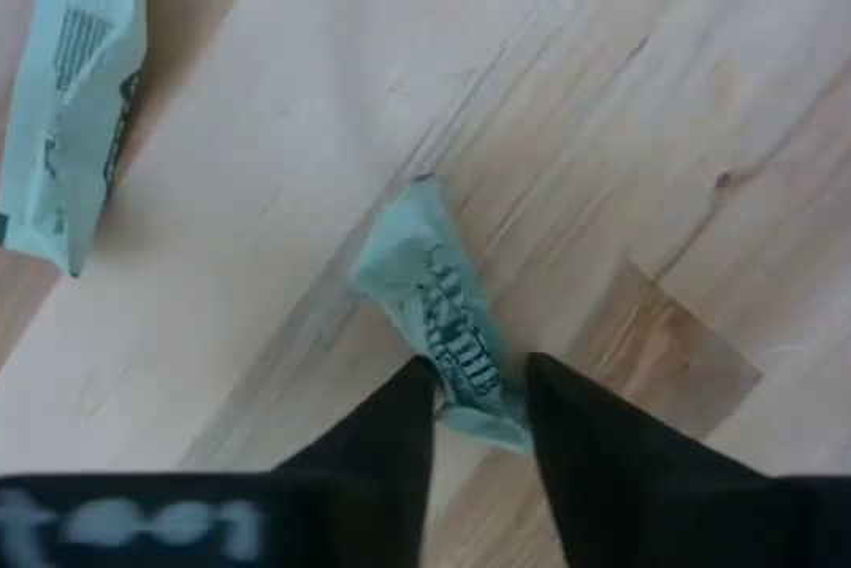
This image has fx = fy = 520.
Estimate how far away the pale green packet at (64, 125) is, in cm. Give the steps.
Actual size ≈ 2.1 cm
Opposite edges: (9, 112), (118, 138)
Apparent size = √((118 - 9)² + (138 - 112)²) = 112 px
Depth = focal length × actual size / apparent size = 520 × 2.1 / 112 = 9.8 cm
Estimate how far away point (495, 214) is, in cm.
10.3
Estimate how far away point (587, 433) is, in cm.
7.3
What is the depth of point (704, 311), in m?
0.11
